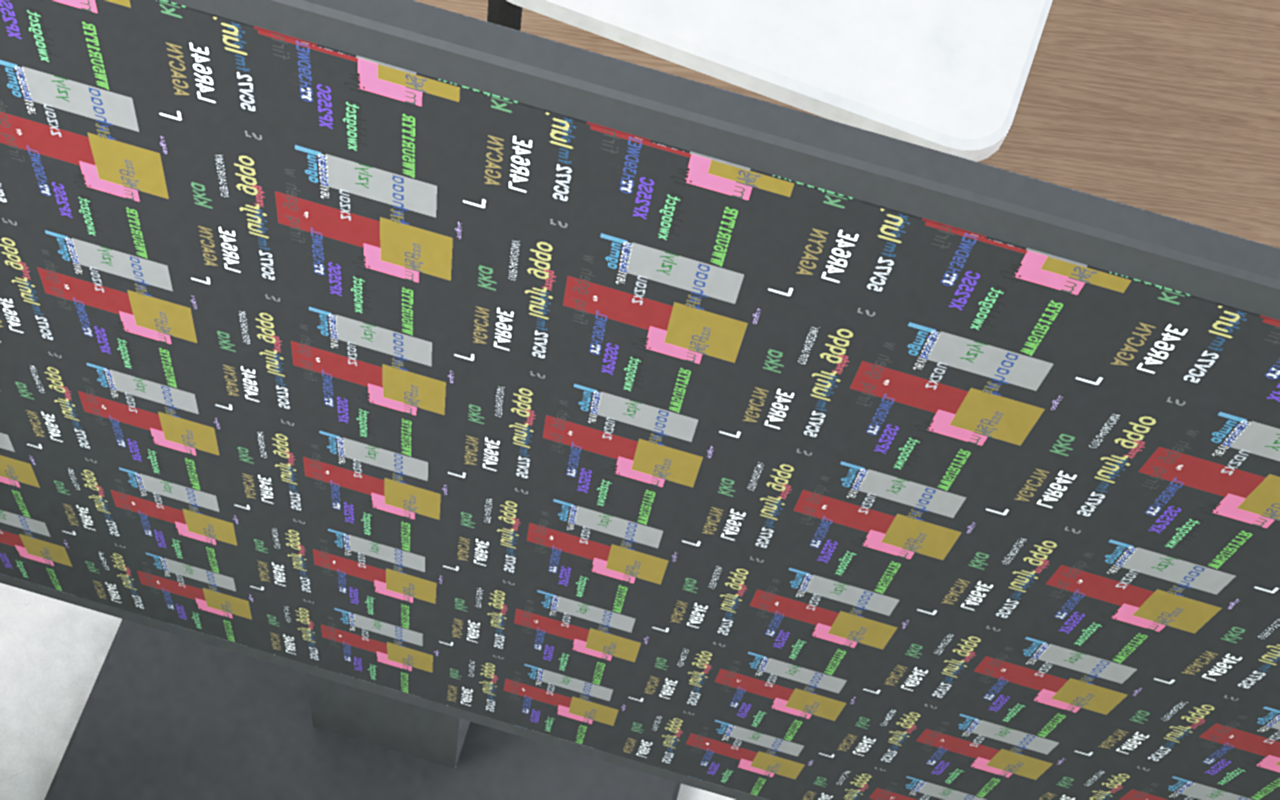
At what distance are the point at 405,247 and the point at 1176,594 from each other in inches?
7.07

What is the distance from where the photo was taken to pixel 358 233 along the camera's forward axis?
1.161 feet

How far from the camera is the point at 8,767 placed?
67.2cm

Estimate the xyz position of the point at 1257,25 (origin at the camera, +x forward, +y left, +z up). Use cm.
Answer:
(210.6, -70.8, 42.9)

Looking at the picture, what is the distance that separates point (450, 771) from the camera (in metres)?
0.680

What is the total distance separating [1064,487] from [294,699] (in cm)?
39.6

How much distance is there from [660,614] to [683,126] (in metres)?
0.204

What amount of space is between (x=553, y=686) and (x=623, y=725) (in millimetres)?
28

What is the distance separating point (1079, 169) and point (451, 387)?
1681 millimetres

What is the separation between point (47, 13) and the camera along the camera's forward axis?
12.52 inches

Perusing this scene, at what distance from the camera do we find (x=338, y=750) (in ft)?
2.228

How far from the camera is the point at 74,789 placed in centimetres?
66.1

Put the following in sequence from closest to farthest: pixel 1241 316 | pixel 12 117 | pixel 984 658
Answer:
1. pixel 1241 316
2. pixel 12 117
3. pixel 984 658

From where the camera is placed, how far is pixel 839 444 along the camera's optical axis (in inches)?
14.79

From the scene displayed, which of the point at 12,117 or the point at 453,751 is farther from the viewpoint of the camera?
the point at 453,751

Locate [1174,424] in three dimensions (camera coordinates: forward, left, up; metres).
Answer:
(0.337, -0.098, -0.004)

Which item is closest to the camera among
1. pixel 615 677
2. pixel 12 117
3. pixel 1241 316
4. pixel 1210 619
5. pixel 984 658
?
pixel 1241 316

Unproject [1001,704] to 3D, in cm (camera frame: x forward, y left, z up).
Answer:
(47.0, -9.2, -7.8)

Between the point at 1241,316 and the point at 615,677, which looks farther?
the point at 615,677

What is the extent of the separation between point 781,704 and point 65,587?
0.774ft

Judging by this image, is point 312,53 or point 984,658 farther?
point 984,658

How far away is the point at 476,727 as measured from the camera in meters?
0.689

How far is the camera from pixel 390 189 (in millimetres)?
338
